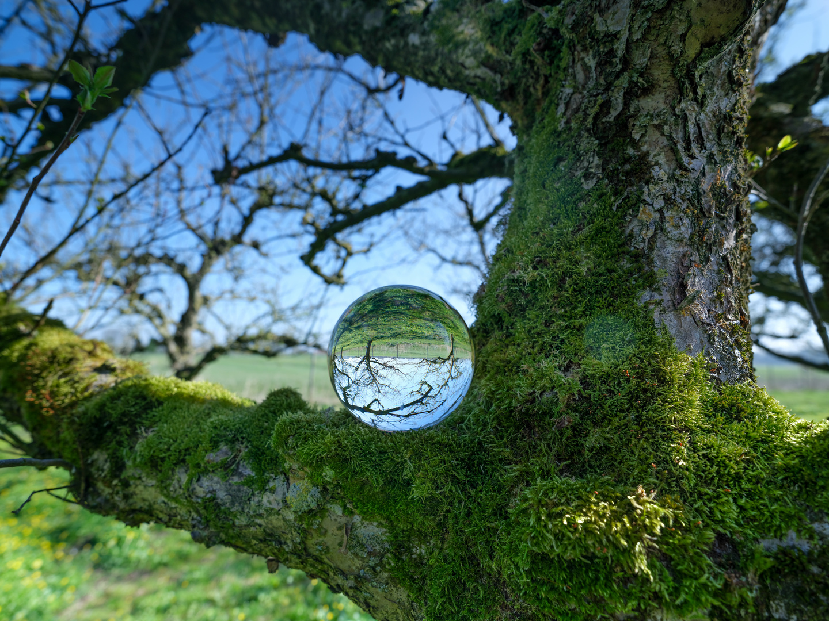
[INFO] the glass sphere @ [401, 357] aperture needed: 8.0 cm
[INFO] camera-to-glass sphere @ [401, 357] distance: 24.5 cm
